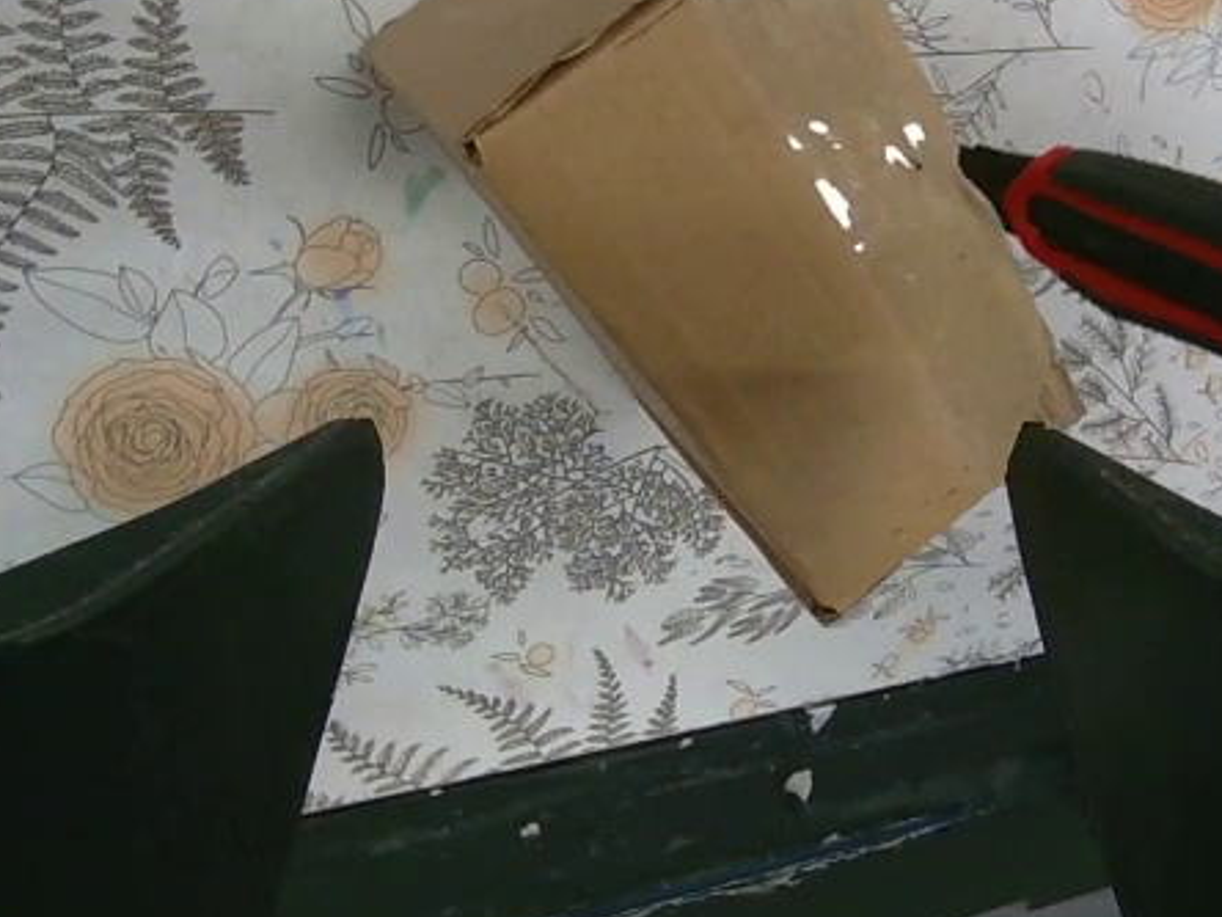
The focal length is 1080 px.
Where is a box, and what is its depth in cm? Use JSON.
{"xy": [675, 83], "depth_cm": 14.5}
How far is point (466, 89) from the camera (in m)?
0.154
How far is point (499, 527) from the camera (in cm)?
27.8
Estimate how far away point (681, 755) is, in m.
0.331
